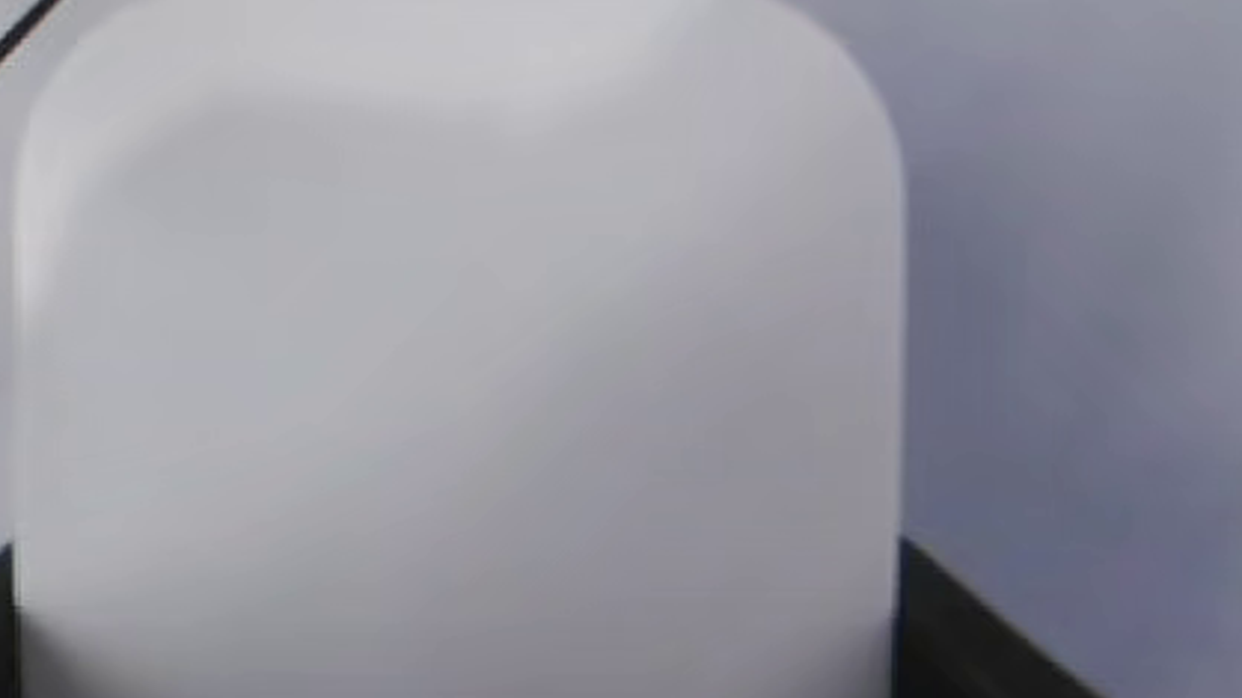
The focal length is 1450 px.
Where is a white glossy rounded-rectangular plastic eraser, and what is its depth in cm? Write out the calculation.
Location: (462, 319)
Endpoints: (15, 531), (894, 540)
Size in the image = √((894 − 15)² + (540 − 531)²) = 879 px
Real size ≈ 6.0 cm
Depth = focal length × real size ÷ size in the image = 1450 × 6.0 ÷ 879 = 9.9 cm
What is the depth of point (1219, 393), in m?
0.169
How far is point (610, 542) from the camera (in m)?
0.099
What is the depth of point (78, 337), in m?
0.099
